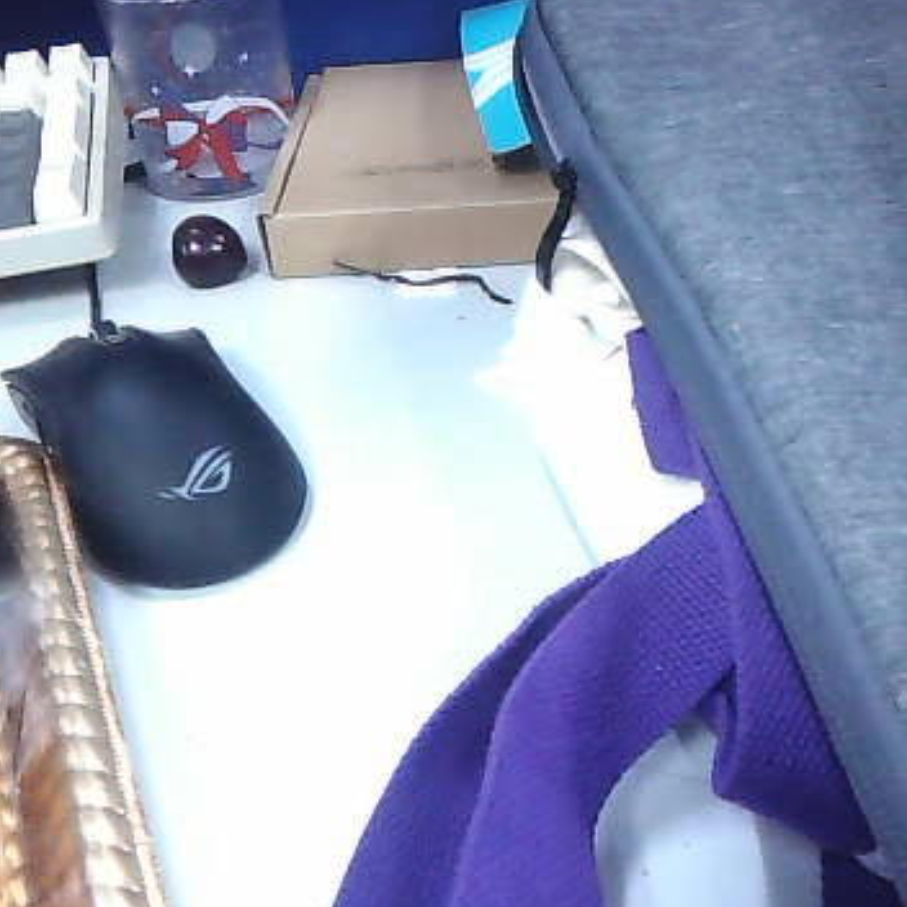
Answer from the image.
Planning a pinch grasp: is the black mouse narrower than the 2.4 cm finger gap? (Y/N)
N
Tell me the distance between the camera and the grey case.
approx. 22.0 cm
From this vantage point, how far off is the purple cloth?
approx. 19.8 cm
How far back from the lens is the black mouse?
approx. 31.7 cm
How far is the cardboard box from where the picture was taken?
approx. 46.6 cm
